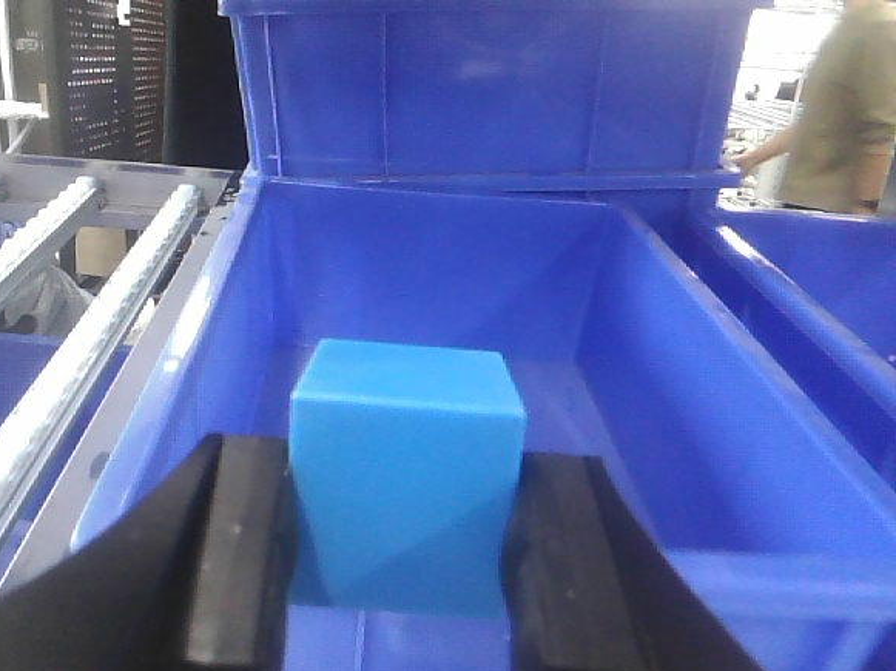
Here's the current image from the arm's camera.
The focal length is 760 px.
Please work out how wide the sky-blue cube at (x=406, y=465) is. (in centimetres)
3 cm
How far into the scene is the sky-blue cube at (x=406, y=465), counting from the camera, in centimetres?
11 cm
